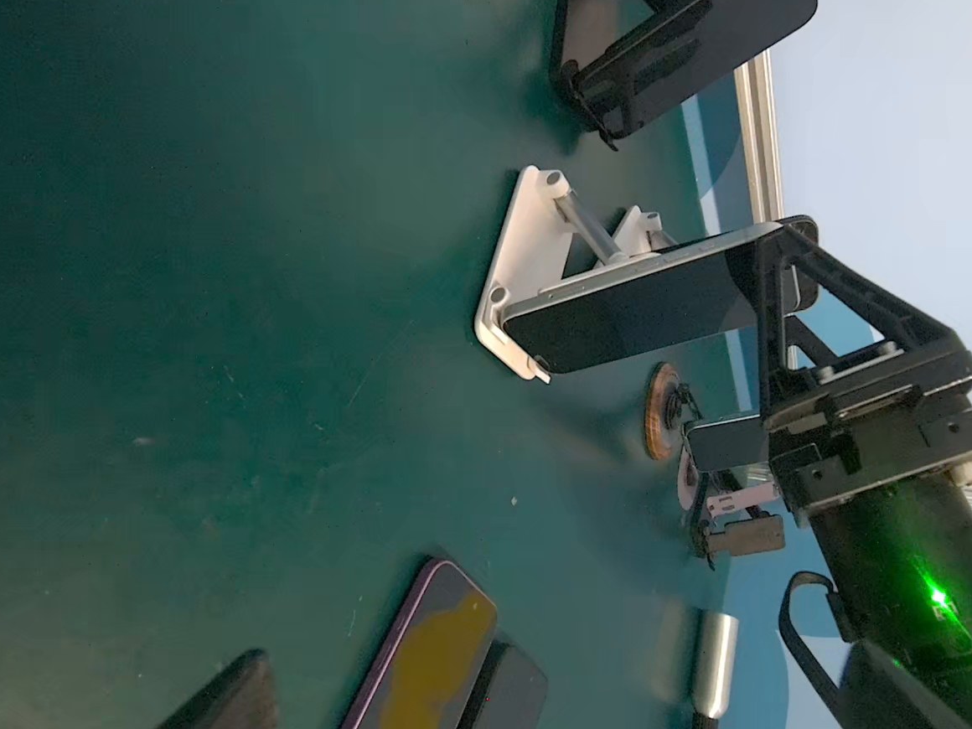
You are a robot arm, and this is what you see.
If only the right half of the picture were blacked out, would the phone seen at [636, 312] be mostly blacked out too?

yes

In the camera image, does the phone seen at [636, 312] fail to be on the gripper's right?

no

